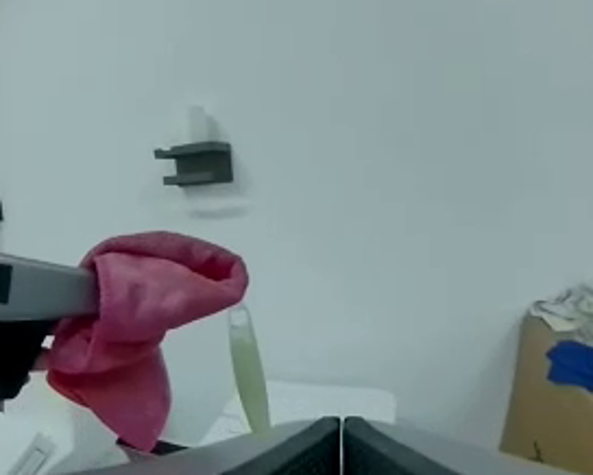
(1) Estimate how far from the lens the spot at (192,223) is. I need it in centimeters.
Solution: 87.6
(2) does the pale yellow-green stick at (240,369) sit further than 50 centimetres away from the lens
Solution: no
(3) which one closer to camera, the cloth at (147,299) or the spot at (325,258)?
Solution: cloth at (147,299)
